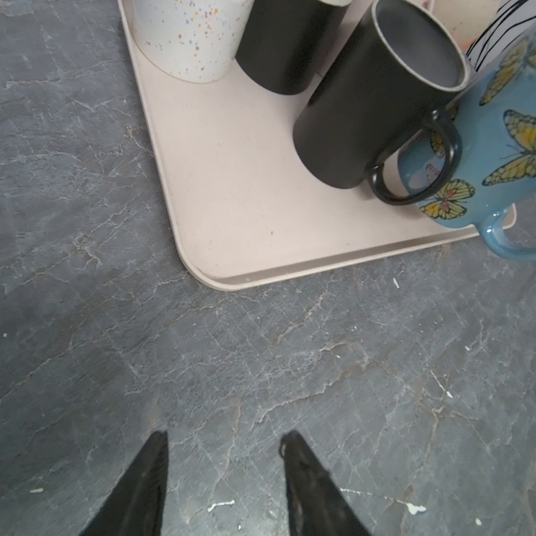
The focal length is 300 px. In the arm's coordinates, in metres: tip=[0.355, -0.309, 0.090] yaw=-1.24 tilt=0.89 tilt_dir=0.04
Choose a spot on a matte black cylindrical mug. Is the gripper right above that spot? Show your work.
Matte black cylindrical mug: at (357, 106)
Where the gripper would land: (173, 426)
Offset right in the picture ~ 0.104 m
Offset up in the picture ~ 0.188 m
Picture right, in the arm's axes = (cos(yaw), sin(yaw)) = (cos(-1.24), sin(-1.24)) = (0.325, -0.946)
Picture up, in the arm's axes = (-sin(yaw), cos(yaw)) = (0.946, 0.325)
Move = offset right * picture right + offset up * picture up = 0.104 * (0.325, -0.946) + 0.188 * (0.946, 0.325) = (0.212, -0.037) m
Target = tip + move = (0.355, -0.309) + (0.212, -0.037) = (0.567, -0.346) m
Length of the move = sqrt(0.212**2 + (-0.037)**2) = 0.215 m
Lined up (within 0.02 m)? 0.215 >= 0.02, so no
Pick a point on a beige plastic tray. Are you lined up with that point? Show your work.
Beige plastic tray: at (232, 186)
Where the gripper would land: (173, 426)
Offset right in the picture ~ 0.035 m
Offset up in the picture ~ 0.155 m
Picture right, in the arm's axes = (cos(yaw), sin(yaw)) = (cos(-1.24), sin(-1.24)) = (0.325, -0.946)
Picture up, in the arm's axes = (-sin(yaw), cos(yaw)) = (0.946, 0.325)
Move = offset right * picture right + offset up * picture up = 0.035 * (0.325, -0.946) + 0.155 * (0.946, 0.325) = (0.158, 0.017) m
Target = tip + move = (0.355, -0.309) + (0.158, 0.017) = (0.513, -0.292) m
Length of the move = sqrt(0.158**2 + 0.017**2) = 0.159 m
Lined up (within 0.02 m)? 0.159 >= 0.02, so no
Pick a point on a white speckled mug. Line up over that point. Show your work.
White speckled mug: at (186, 41)
Where the gripper would land: (173, 426)
Offset right in the picture ~ -0.011 m, ignoring height (the point only appears right of the landing spot because of the viewpoint)
Offset up in the picture ~ 0.242 m
Picture right, in the arm's axes = (cos(yaw), sin(yaw)) = (cos(-1.24), sin(-1.24)) = (0.325, -0.946)
Picture up, in the arm's axes = (-sin(yaw), cos(yaw)) = (0.946, 0.325)
Move = offset right * picture right + offset up * picture up = -0.011 * (0.325, -0.946) + 0.242 * (0.946, 0.325) = (0.225, 0.089) m
Target = tip + move = (0.355, -0.309) + (0.225, 0.089) = (0.580, -0.220) m
Length of the move = sqrt(0.225**2 + 0.089**2) = 0.242 m
Already lined up (within 0.02 m)? 0.242 >= 0.02, so no
